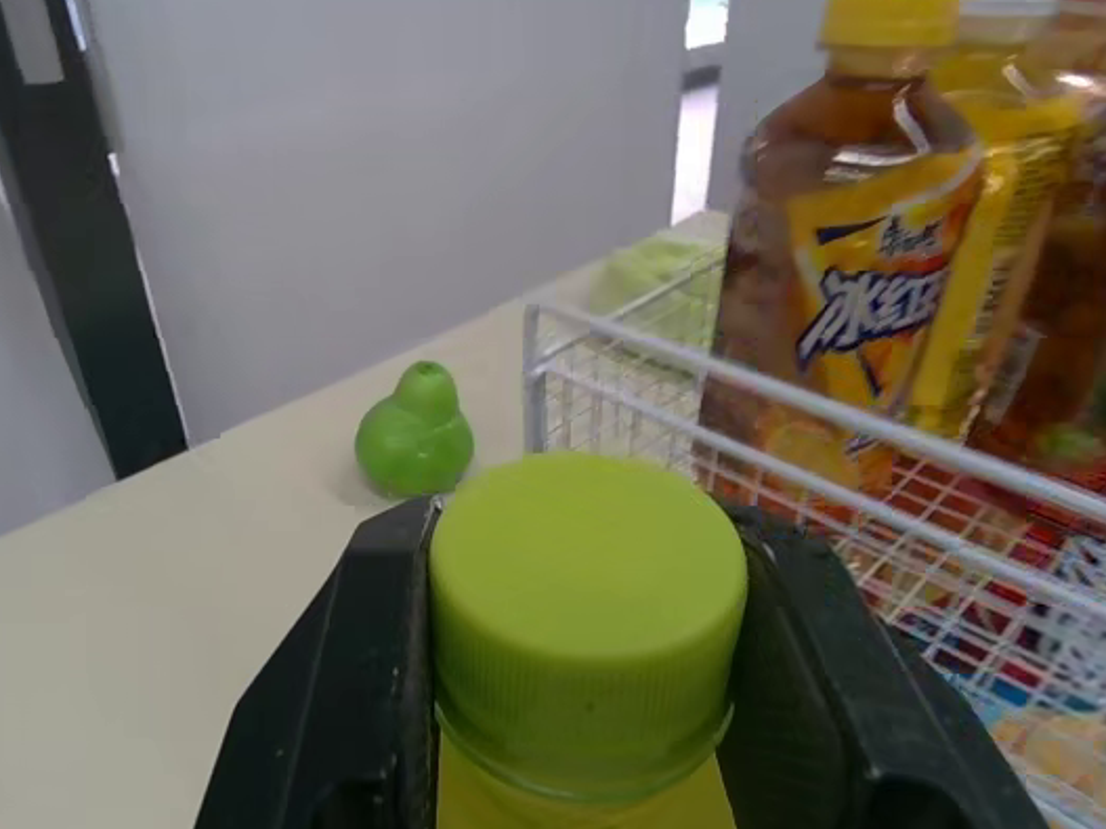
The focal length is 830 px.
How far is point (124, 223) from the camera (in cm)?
61.5
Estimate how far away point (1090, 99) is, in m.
0.25
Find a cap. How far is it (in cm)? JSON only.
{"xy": [584, 574], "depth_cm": 7.8}
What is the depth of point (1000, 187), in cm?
22.8
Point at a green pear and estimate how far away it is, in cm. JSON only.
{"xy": [412, 443], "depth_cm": 50.5}
